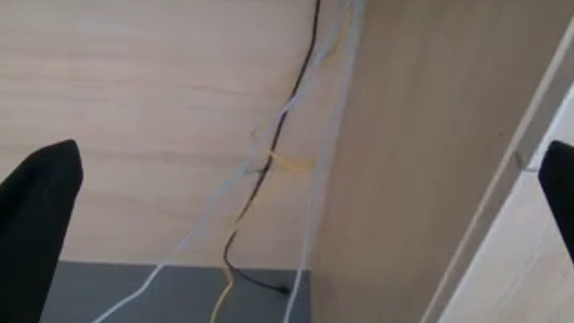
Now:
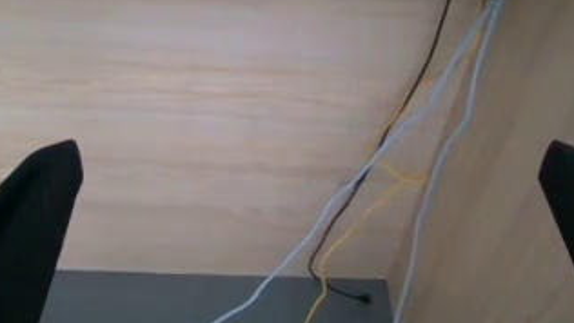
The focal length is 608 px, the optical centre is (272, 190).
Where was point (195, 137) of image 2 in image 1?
[91, 123]
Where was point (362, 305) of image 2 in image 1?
[279, 296]
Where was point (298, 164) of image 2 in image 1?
[199, 152]
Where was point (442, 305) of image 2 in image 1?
[333, 296]
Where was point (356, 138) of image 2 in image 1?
[253, 127]
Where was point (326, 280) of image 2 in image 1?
[246, 271]
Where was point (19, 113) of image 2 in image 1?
out of view
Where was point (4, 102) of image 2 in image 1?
out of view
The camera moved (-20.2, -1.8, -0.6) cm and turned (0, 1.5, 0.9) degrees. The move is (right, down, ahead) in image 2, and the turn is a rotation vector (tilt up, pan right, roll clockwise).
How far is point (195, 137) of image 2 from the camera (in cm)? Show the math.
Same point in image 1: (91, 123)
Lens distortion: small
Without the rotation = (91, 123) rotated by (0, -1.5, -0.9) degrees = (72, 125)
Shift in x = 72 - 195 = -123 px
Pixels from centre = 72 - 272 = -200 px
Depth = (focal length * move right - pixels from centre * move ahead) / shift = (608 * (-20.2) - (-200) * (-0.6)) / (-123) = (-12281.6 - 120) / (-123) = -12401.6 / (-123) = 100.8 cm
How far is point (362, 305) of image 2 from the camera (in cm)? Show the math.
Same point in image 1: (279, 296)
Lens distortion: small
Without the rotation = (279, 296) rotated by (0, -1.5, -0.9) degrees = (265, 296)
Shift in x = 265 - 362 = -97 px
Pixels from centre = 265 - 272 = -7 px
Depth = (focal length * move right - pixels from centre * move ahead) / shift = (608 * (-20.2) - (-7) * (-0.6)) / (-97) = (-12281.6 - 4.2) / (-97) = -12285.8 / (-97) = 126.7 cm
